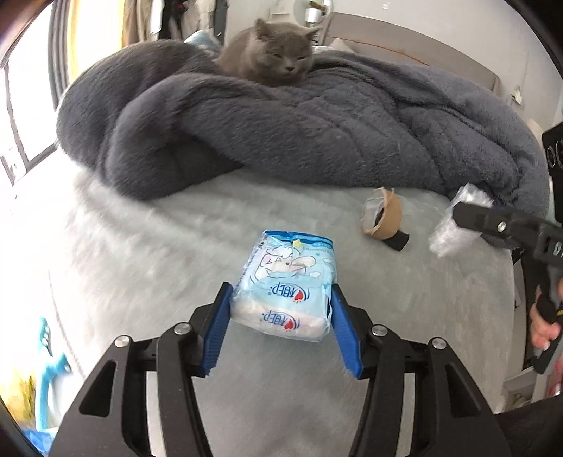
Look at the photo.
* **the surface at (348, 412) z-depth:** 90 millimeters
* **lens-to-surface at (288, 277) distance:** 121 millimeters
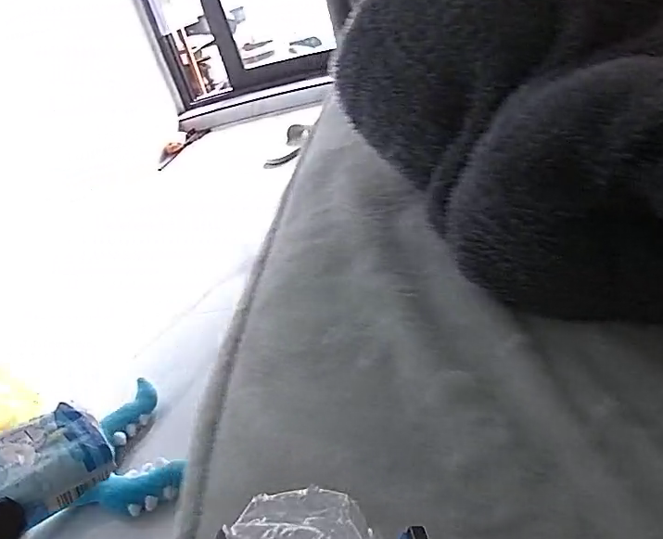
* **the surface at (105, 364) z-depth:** 1088 millimeters
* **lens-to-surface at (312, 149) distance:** 532 millimeters
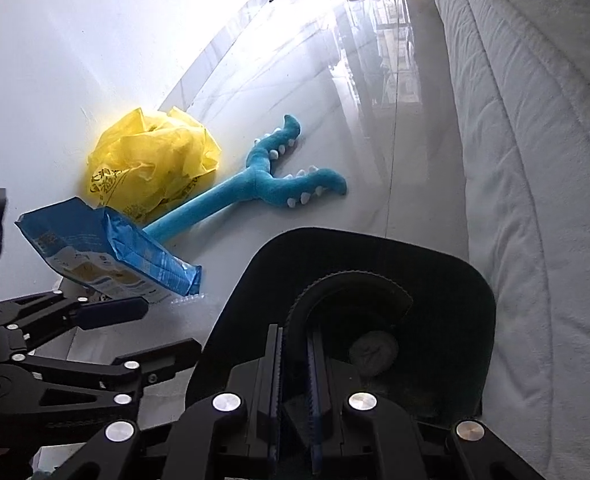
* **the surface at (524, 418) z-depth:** 119 millimeters
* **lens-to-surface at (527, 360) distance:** 137 millimeters
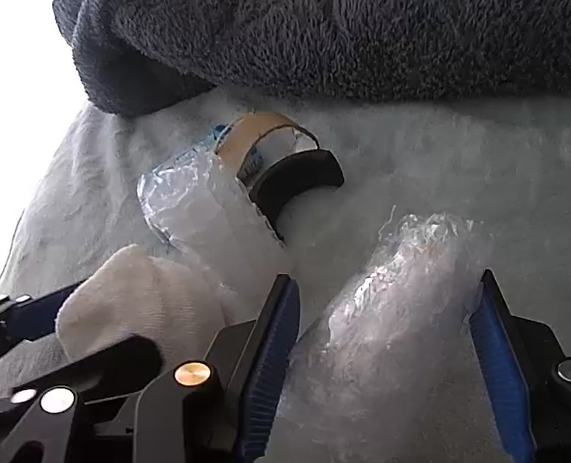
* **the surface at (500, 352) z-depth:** 86 millimeters
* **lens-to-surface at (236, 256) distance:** 173 millimeters
